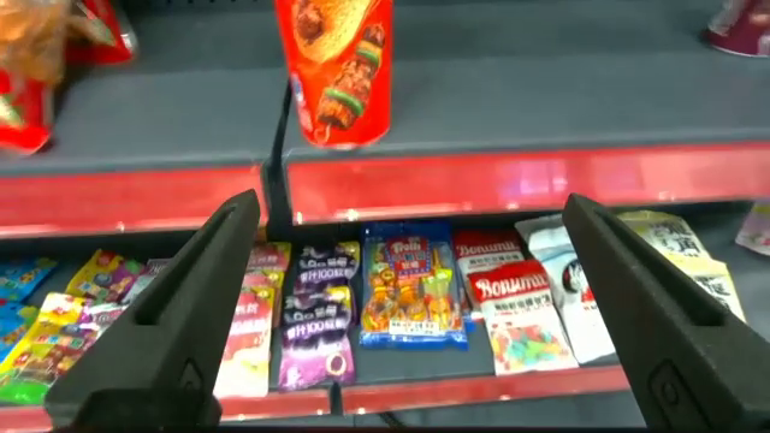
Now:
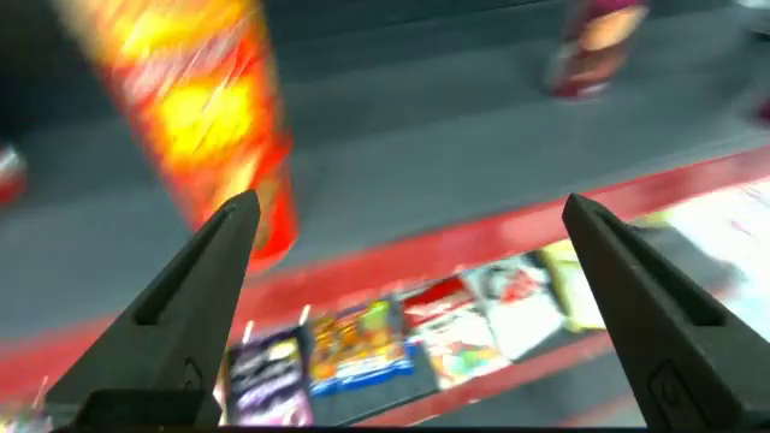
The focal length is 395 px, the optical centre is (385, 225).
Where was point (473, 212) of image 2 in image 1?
[595, 141]
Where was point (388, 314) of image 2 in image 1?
[451, 284]
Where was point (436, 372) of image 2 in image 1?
[495, 354]
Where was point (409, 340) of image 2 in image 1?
[470, 316]
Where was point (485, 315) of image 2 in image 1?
[560, 308]
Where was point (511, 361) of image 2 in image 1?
[579, 364]
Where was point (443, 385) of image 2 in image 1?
[497, 369]
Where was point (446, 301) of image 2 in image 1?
[519, 282]
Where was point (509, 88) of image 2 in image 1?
[653, 35]
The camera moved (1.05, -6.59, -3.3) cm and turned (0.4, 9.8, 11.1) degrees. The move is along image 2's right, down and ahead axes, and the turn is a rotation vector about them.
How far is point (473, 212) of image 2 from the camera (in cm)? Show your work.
In image 1: (595, 141)
Lens distortion: small
Corrected for the turn = (595, 141) rotated by (-0.4, -9.8, -11.1) degrees = (497, 119)
Disparity in y = 119 - 212 = -93 px
Pixels from centre = 119 - 225 = -106 px
Depth = (focal length * move down - pixels from centre * move ahead) / disparity = (395 * (-6.59) - (-106) * (-3.3)) / (-93) = (-2603.05 - 349.8) / (-93) = -2952.85 / (-93) = 31.8 cm
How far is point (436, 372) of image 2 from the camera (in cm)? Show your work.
In image 1: (495, 354)
Lens distortion: small
Corrected for the turn = (495, 354) rotated by (-0.4, -9.8, -11.1) degrees = (447, 336)
Disparity in y = 336 - 372 = -36 px
Pixels from centre = 336 - 225 = 111 px
Depth = (focal length * move down - pixels from centre * move ahead) / disparity = (395 * (-6.59) - 111 * (-3.3)) / (-36) = (-2603.05 - (-366.3)) / (-36) = -2236.75 / (-36) = 62.1 cm
